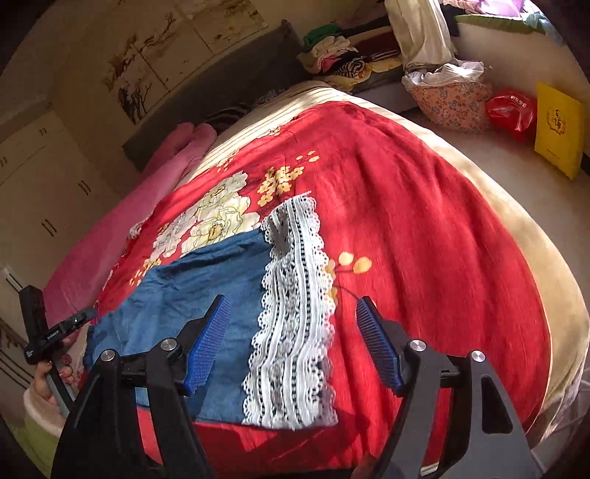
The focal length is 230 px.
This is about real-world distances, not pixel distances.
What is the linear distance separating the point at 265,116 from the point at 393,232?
103.7 centimetres

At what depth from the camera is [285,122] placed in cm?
69.2

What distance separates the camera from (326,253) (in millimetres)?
194

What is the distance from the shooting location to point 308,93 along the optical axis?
96.7 centimetres

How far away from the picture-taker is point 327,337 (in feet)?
0.45

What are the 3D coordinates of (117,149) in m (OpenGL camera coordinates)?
(-2.146, 1.131, -1.968)

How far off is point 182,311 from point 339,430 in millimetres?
217

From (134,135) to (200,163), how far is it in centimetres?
172.0

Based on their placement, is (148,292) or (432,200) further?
(148,292)

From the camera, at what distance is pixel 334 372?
134 mm

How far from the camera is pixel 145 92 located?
5.314 ft

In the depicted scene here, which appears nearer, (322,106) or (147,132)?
(322,106)

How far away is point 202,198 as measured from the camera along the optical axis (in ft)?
1.77

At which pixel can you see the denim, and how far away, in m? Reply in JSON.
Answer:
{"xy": [207, 280], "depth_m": 0.258}

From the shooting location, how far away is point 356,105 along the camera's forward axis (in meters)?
0.45

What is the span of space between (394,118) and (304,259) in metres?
0.33

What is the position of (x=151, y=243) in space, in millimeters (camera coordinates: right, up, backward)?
(-378, -4, -521)

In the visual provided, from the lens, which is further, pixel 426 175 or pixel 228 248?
pixel 228 248
